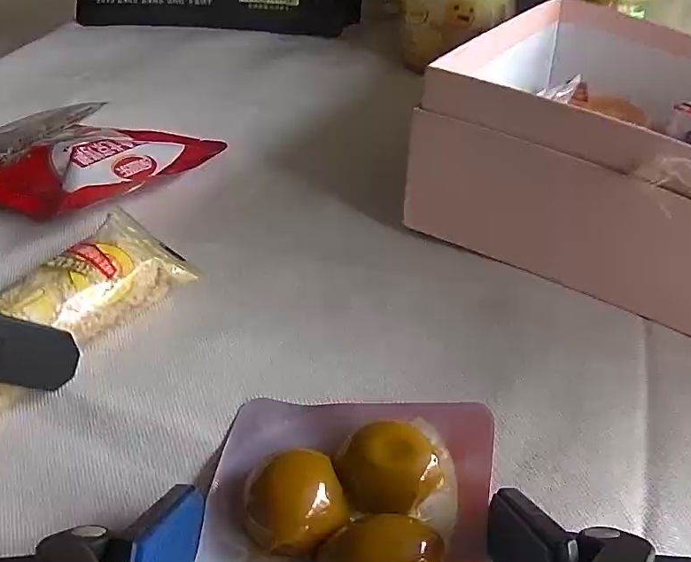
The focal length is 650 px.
What distance is the point at (10, 82) from the camera at? Measure in centimeters. Answer: 40.9 centimetres
what depth is the point at (120, 347) at
Measure in centimeters. Answer: 20.7 centimetres
How far does the point at (460, 454) lie from the point of view of this shot? Measure in centimeters. Answer: 15.6 centimetres
From the camera, how far is the point at (172, 444)? Measure in centimeters. Answer: 17.7 centimetres
Let me know the depth of the point at (440, 531). Measure in centimeters. Answer: 13.5 centimetres
Tell me if the point at (84, 343) is farther away than the point at (361, 50). (yes/no) Answer: no
